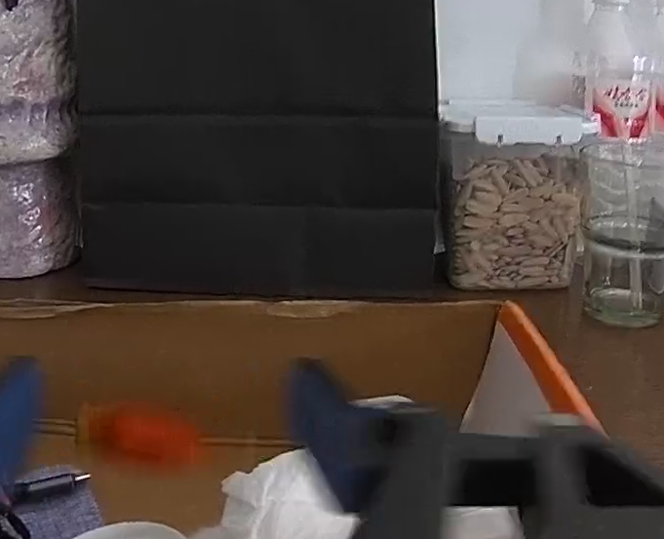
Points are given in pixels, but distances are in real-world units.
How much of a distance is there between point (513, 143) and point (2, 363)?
0.345m

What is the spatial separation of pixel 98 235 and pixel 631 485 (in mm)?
472

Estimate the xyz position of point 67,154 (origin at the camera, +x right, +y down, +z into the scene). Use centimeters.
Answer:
(-19.9, -8.7, 51.9)

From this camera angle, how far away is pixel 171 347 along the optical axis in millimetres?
310

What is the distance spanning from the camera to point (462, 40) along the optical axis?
0.566m

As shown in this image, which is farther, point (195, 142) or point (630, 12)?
point (630, 12)

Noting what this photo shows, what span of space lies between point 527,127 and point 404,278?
0.439 feet

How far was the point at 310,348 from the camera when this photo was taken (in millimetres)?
310

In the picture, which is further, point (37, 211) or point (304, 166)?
point (37, 211)

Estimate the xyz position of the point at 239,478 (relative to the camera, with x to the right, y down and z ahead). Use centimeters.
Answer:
(-2.4, 5.7, 19.2)

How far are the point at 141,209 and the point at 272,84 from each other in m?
0.128

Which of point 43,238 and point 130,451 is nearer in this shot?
point 130,451

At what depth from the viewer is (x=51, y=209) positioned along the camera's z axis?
1.751ft

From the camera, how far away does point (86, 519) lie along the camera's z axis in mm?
255

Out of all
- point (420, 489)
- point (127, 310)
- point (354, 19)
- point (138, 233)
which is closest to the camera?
point (420, 489)

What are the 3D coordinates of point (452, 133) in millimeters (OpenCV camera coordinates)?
(83, -90, 481)

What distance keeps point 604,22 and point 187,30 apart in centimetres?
32.5

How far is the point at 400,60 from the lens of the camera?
1.505 feet

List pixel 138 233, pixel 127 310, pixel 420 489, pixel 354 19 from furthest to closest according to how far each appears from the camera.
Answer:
pixel 138 233
pixel 354 19
pixel 127 310
pixel 420 489

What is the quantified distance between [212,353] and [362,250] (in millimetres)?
210

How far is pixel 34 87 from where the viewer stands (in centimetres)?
48.2

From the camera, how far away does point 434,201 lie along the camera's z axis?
487 mm

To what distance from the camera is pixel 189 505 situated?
28.2 centimetres
